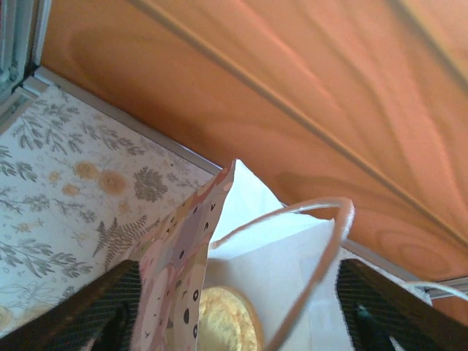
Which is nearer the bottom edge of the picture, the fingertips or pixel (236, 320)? Pixel (236, 320) is nearer the bottom of the picture than the fingertips.
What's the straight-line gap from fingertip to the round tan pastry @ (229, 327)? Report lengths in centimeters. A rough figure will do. Distance is 19 centimeters.
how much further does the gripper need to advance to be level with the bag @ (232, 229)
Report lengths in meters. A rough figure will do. About 0.13 meters along the axis.
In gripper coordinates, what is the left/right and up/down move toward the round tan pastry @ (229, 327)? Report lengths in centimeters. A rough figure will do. It's 1 centimeter to the left and 16 centimeters down.
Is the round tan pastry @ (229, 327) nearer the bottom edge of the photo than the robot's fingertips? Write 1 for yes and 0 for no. 1.
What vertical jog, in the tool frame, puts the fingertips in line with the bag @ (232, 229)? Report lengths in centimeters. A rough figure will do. The up/down move of the end effector in its own frame that lines it up with the bag @ (232, 229) is 8 centimeters down.
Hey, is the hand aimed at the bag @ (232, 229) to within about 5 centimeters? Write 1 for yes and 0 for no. 0
